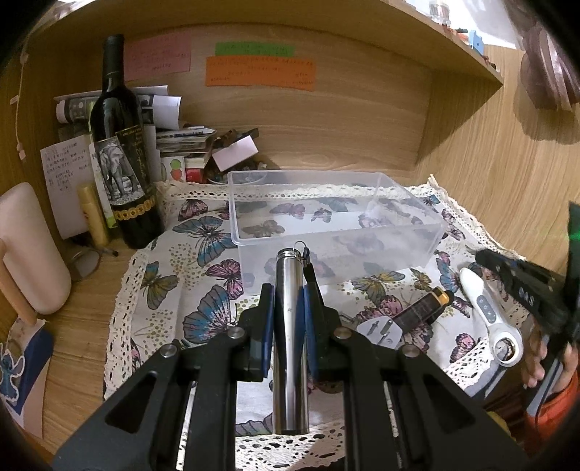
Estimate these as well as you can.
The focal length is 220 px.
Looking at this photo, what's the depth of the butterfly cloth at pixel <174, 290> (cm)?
Roughly 20.5 cm.

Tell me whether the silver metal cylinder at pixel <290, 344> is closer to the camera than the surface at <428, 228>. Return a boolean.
True

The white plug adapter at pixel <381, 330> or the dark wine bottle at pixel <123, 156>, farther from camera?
The dark wine bottle lies farther out.

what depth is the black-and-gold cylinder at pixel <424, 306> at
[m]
0.188 m, roughly.

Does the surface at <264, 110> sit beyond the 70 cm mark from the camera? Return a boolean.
False

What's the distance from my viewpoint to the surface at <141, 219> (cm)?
I'd estimate 24.3 cm.

